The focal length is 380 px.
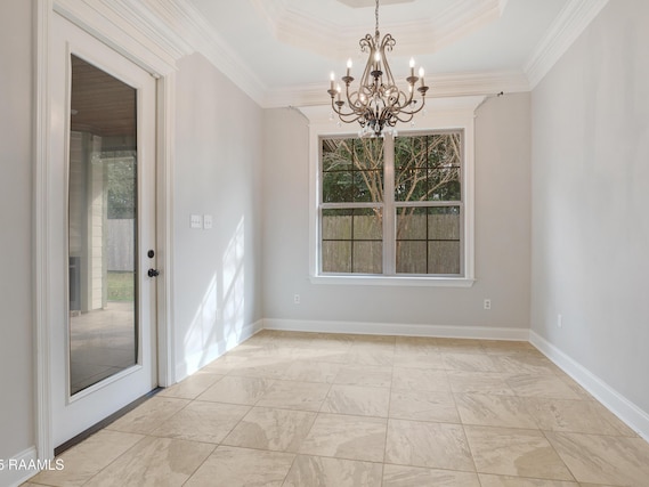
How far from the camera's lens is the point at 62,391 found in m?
2.13

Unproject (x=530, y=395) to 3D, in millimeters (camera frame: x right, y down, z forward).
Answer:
(1520, 1116, 2817)

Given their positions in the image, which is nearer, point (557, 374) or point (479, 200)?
point (557, 374)

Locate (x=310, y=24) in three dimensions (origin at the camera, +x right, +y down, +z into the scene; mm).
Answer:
(-128, -2065, 3624)

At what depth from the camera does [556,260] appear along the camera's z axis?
3573 mm

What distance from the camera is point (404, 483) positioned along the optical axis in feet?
5.93

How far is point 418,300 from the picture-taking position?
14.8 ft

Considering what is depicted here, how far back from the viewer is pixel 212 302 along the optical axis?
3624 mm

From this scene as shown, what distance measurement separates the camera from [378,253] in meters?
4.71

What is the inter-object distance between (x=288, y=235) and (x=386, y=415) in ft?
8.97

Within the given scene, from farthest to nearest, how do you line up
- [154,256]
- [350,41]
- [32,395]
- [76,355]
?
[350,41] > [154,256] > [76,355] > [32,395]

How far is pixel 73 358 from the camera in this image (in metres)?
2.25

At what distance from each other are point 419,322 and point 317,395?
2.06 metres

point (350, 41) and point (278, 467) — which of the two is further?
point (350, 41)

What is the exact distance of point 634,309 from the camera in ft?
7.67

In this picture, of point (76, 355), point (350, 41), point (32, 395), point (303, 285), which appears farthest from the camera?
point (303, 285)

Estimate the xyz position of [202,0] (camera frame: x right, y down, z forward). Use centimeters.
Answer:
(-92, -184, 292)

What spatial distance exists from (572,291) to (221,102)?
360 cm

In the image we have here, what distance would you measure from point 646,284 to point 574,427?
3.14 feet

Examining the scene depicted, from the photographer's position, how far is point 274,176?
4817 mm

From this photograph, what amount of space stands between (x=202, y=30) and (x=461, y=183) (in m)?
3.11

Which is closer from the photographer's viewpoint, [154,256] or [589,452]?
[589,452]

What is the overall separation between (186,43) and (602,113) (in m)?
3.16
